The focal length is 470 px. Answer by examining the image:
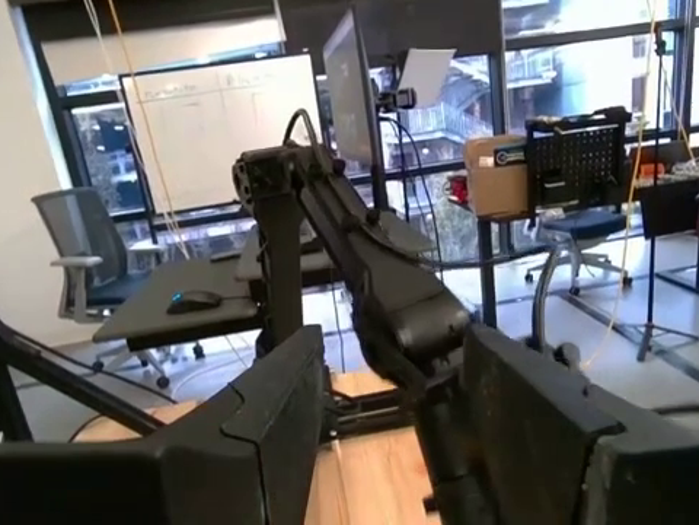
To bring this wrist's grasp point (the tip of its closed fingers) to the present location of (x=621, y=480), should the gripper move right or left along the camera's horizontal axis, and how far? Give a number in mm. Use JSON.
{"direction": "right", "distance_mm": 19}

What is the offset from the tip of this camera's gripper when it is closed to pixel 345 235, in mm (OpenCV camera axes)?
(-15, -40, 272)

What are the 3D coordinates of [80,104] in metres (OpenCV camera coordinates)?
(-1.873, -1.102, 3.286)

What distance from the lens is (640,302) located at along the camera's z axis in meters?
2.877

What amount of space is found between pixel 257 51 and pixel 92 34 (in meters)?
1.091

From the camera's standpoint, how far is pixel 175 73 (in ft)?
9.744

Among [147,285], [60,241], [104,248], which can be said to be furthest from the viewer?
[104,248]

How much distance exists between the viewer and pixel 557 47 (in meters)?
3.521

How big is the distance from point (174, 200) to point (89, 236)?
0.569 m

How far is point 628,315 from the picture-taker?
2.732m

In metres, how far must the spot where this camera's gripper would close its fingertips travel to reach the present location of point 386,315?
0.217

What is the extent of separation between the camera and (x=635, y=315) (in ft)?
8.925

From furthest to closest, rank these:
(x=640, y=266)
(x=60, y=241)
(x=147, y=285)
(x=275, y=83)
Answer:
(x=640, y=266), (x=275, y=83), (x=60, y=241), (x=147, y=285)

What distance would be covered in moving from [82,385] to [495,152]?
6.827 feet

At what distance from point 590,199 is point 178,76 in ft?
8.242

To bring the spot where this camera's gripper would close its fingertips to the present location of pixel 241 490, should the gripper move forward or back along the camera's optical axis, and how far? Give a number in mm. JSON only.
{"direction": "back", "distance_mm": 58}

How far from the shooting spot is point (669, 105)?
3.660 metres

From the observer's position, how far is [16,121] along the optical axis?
3.003 meters

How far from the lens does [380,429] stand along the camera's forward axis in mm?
675

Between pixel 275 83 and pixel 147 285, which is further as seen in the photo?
pixel 275 83

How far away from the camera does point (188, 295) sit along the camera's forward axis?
1.111m

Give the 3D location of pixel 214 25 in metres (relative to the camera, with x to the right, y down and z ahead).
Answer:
(-0.917, -1.613, 3.206)

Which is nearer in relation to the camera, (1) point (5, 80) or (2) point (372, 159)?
(2) point (372, 159)

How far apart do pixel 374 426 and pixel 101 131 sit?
341.4cm

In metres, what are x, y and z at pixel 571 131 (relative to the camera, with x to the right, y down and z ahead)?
(1.020, -0.598, 2.140)

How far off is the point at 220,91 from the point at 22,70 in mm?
1248

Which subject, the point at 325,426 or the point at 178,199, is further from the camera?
the point at 178,199
